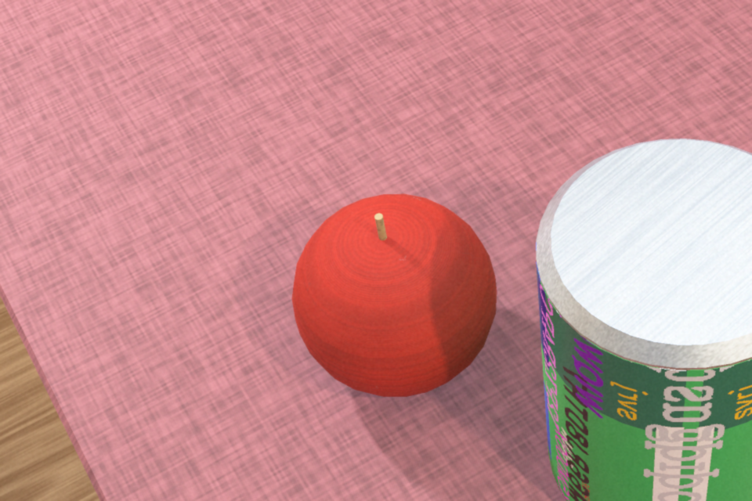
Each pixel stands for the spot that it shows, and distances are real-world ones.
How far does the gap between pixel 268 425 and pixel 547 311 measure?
0.456ft

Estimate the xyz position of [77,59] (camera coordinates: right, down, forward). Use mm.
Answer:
(-125, -80, 592)

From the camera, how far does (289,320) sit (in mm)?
495

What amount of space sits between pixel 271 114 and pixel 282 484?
0.541ft

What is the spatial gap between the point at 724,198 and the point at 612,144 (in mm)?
163

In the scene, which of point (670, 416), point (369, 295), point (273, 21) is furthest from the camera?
point (273, 21)

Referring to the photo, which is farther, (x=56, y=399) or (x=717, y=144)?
(x=56, y=399)

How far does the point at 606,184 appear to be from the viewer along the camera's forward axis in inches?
14.64

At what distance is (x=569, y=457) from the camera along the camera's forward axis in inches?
16.05

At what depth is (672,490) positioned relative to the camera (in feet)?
1.27

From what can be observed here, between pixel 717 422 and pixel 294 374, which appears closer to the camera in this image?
pixel 717 422

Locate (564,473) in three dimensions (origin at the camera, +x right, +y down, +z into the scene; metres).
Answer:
(0.056, 0.067, 0.422)

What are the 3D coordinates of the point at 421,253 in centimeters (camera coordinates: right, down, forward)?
(1.4, 0.1, 43.0)

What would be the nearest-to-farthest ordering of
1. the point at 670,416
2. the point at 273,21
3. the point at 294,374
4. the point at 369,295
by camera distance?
the point at 670,416
the point at 369,295
the point at 294,374
the point at 273,21

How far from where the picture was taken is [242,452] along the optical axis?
0.46 metres

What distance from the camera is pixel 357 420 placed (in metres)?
0.47

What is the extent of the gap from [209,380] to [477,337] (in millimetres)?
99

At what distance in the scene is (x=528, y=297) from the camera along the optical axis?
1.600 ft

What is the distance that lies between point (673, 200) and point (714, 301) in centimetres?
3.3

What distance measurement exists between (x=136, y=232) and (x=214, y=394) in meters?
0.08

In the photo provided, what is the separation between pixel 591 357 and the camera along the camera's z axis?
1.160 feet

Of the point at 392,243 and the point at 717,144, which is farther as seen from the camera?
the point at 392,243

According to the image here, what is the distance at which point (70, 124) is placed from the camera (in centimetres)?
56.8
